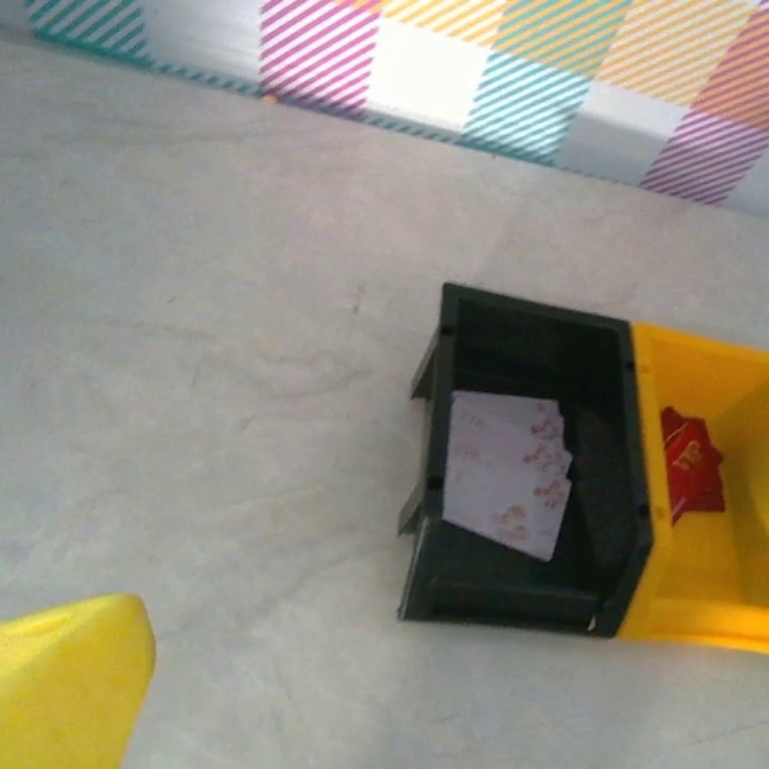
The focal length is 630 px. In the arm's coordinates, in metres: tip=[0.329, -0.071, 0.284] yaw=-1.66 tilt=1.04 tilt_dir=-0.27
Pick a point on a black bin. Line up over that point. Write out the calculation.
Black bin: pixel (495, 343)
Going straight down, the gripper lands at: (306, 730)
Offset right in the image ≈ 0.086 m
Offset up in the image ≈ 0.214 m
Image right, in the arm's axes = (cos(yaw), sin(yaw)) = (cos(-1.66), sin(-1.66)) = (-0.089, -0.996)
Image up, in the arm's axes = (-sin(yaw), cos(yaw)) = (0.996, -0.089)
Move = offset right * image right + offset up * image up = 0.086 * (-0.089, -0.996) + 0.214 * (0.996, -0.089) = (0.205, -0.105) m
Goal = tip + move = (0.329, -0.071) + (0.205, -0.105) = (0.534, -0.176) m
Distance to move = sqrt(0.205^2 + (-0.105)^2) = 0.230 m
Lined up before moving (within 0.02 m)? 0.230 >= 0.02, so no
